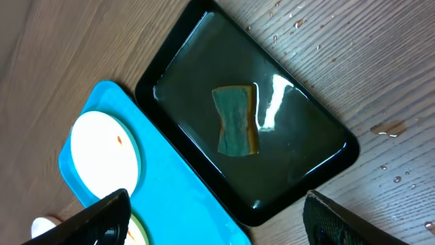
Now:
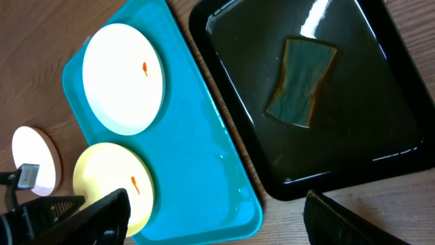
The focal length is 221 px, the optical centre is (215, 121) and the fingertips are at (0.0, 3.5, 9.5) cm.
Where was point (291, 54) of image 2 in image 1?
[218, 100]
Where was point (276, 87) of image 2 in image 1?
[219, 129]
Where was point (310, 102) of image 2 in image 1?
[247, 133]
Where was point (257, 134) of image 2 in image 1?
[219, 171]
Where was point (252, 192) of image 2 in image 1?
[235, 224]
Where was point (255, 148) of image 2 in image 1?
[222, 183]
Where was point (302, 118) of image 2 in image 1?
[244, 149]
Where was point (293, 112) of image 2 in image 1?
[236, 146]
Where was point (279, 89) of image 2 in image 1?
[221, 130]
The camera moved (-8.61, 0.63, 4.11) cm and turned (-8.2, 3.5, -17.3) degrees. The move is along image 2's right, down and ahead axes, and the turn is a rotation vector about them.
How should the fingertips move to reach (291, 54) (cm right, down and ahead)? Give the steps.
In image 1: (218, 100)
Lens distortion: small
Without the rotation = (218, 100) rotated by (8.2, -3.5, 17.3) degrees = (216, 68)
Shift in x = 216 - 291 = -75 px
Pixels from centre = 216 - 215 = 1 px
Depth = (focal length * move right - pixels from centre * move ahead) / shift = (221 * (-8.61) - 1 * 4.11) / (-75) = (-1902.81 - 4.11) / (-75) = -1906.92 / (-75) = 25.4 cm
Right of the camera ~ 8.8 cm
Down from the camera ~ -7.8 cm
Offset = (right, down, depth) - fingertips = (8.8, -7.8, 25.4) - (0.0, 3.5, 9.5) = (8.8, -11.3, 15.9) cm
Between the fingers? no
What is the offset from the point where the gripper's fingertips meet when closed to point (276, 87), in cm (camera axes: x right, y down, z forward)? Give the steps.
In image 1: (219, 129)
Lens distortion: small
Without the rotation = (219, 129) rotated by (8.2, -3.5, 17.3) degrees = (208, 97)
Shift in x = 208 - 276 = -68 px
Pixels from centre = 208 - 215 = -7 px
Depth = (focal length * move right - pixels from centre * move ahead) / shift = (221 * (-8.61) - (-7) * 4.11) / (-68) = (-1902.81 - (-28.77)) / (-68) = -1874.04 / (-68) = 27.6 cm
Right of the camera = (x - centre x) * depth / focal length = (276 - 215) * 27.6 / 221 = 7.6 cm
Down from the camera = (y - centre y) * depth / focal length = (87 - 121) * 27.6 / 221 = -4.2 cm
Offset = (right, down, depth) - fingertips = (7.6, -4.2, 27.6) - (0.0, 3.5, 9.5) = (7.6, -7.7, 18.1) cm
Between the fingers? no
